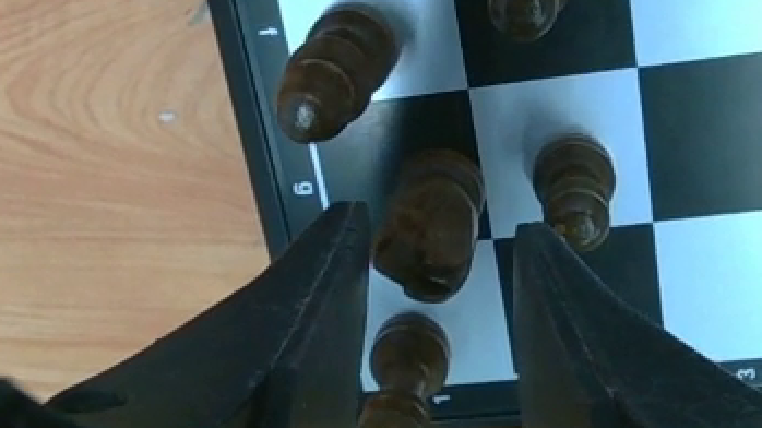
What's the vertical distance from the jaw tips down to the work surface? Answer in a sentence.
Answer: I'd estimate 5.2 cm.
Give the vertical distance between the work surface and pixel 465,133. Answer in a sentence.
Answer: It's 1.6 cm up.
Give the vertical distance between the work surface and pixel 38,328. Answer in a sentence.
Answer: Its height is 0.0 cm.
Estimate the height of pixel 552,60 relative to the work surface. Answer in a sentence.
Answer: Its height is 1.6 cm.
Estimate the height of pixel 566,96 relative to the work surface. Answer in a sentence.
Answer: Its height is 1.6 cm.
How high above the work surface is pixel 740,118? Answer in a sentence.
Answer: Its height is 1.6 cm.
